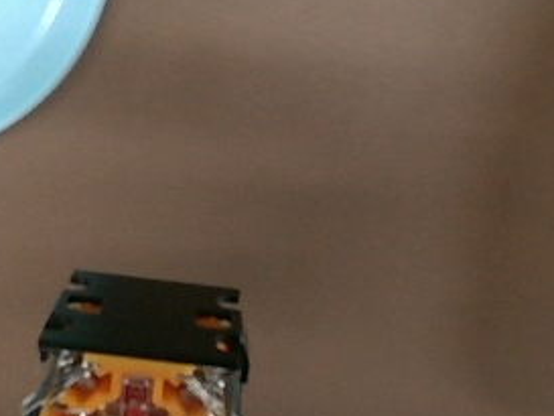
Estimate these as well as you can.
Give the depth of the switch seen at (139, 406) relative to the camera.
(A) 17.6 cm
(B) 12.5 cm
B
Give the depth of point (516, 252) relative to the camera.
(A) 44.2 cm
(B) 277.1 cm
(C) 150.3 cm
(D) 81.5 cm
A
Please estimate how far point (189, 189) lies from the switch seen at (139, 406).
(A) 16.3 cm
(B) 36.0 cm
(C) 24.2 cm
C
